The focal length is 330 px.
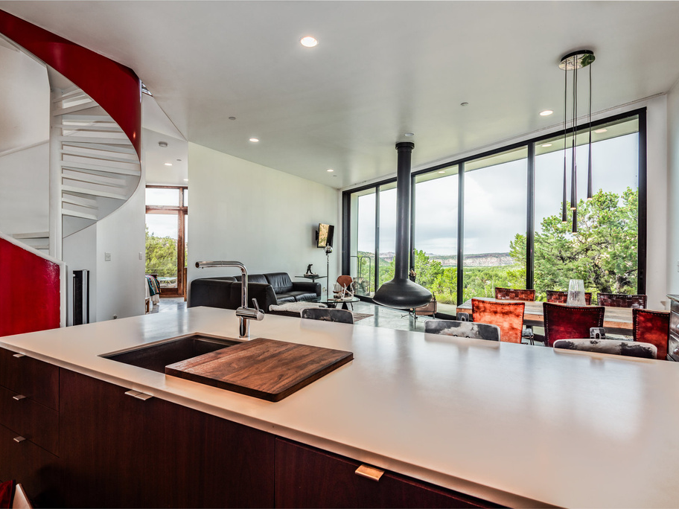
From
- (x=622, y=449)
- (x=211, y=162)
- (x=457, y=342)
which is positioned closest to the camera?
(x=622, y=449)

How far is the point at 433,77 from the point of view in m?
3.22

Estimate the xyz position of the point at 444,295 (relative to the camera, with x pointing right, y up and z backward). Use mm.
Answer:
(1855, -730, -5937)

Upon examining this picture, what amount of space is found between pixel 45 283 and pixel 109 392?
270 cm

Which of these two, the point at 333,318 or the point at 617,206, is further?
the point at 617,206

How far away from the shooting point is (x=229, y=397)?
864mm

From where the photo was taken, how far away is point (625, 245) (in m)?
3.86

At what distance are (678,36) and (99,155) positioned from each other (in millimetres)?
5190

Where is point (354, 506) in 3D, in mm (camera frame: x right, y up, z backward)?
(29, -493, -655)

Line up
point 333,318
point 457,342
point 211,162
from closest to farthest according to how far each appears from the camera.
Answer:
point 457,342 → point 333,318 → point 211,162

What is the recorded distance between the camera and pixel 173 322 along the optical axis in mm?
1831

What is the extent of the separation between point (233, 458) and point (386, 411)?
1.26 feet

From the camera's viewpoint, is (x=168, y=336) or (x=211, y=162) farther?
(x=211, y=162)

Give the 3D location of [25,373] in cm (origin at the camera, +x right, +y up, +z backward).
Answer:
(-126, -48, -132)

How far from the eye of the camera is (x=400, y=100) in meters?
3.71

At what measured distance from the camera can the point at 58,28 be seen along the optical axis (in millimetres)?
2591

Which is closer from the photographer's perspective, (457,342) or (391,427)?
(391,427)

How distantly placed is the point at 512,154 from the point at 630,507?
5374mm

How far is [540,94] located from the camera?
3.54 m

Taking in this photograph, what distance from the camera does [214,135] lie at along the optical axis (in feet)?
16.2

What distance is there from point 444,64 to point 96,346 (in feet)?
10.7

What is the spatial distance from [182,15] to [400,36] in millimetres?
1615

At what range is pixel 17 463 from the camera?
1.35 metres
